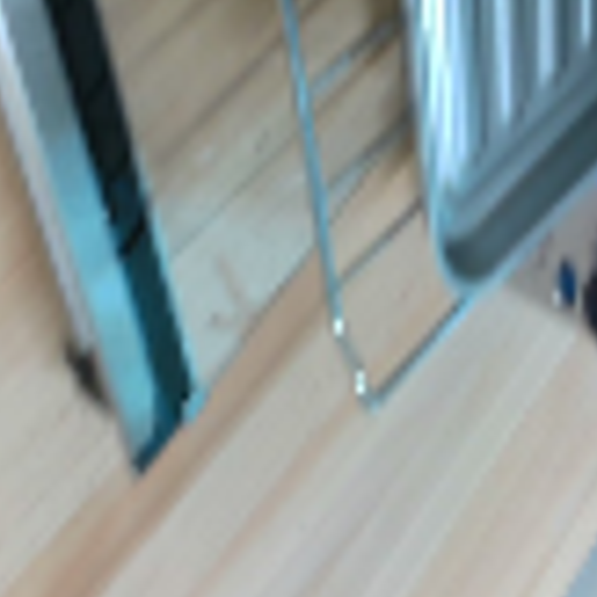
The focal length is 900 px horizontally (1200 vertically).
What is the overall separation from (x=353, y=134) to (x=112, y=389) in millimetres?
152

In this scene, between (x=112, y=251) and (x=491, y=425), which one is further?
(x=491, y=425)

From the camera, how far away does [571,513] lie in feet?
2.196

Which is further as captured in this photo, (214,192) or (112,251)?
(214,192)

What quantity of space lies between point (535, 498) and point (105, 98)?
0.442 m

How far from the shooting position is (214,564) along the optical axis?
1.292ft

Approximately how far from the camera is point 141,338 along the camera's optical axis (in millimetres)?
289

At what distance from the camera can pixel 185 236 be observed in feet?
1.106

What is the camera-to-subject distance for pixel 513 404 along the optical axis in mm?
558

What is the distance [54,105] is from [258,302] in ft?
0.447

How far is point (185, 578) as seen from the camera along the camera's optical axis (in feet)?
1.258

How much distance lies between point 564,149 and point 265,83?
11.2cm

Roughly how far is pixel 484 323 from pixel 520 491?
0.131 metres

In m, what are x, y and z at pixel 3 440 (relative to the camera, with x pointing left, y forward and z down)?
(0.099, 0.305, 0.036)

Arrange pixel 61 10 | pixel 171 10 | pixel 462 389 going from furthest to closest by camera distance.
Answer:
pixel 462 389, pixel 171 10, pixel 61 10

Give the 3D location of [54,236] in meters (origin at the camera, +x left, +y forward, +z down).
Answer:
(0.076, 0.285, -0.014)

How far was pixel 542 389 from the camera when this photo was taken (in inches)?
22.95

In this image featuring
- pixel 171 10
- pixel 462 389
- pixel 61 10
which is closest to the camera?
pixel 61 10

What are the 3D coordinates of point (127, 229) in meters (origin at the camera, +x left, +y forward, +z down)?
(0.052, 0.276, -0.016)

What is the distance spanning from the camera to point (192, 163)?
331 mm

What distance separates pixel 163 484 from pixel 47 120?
0.146 m

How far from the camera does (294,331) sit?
1.296 feet

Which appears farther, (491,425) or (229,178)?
(491,425)
